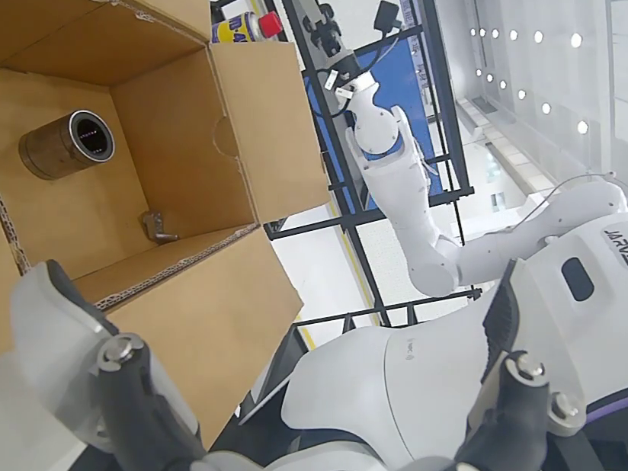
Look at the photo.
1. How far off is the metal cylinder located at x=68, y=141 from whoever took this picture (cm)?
32.2cm from the camera.
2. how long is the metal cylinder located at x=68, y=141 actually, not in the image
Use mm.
Best guess, 86mm.
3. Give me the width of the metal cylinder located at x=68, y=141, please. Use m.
Maybe 0.049m.
